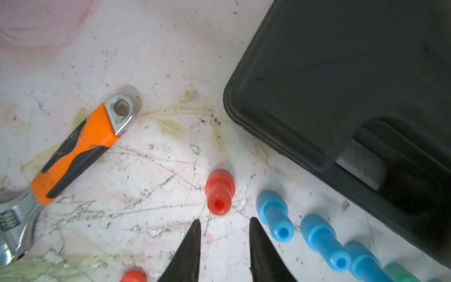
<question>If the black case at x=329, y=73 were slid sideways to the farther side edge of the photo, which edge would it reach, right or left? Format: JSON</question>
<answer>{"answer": "left"}</answer>
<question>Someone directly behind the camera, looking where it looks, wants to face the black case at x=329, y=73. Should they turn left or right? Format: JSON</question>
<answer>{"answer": "right"}</answer>
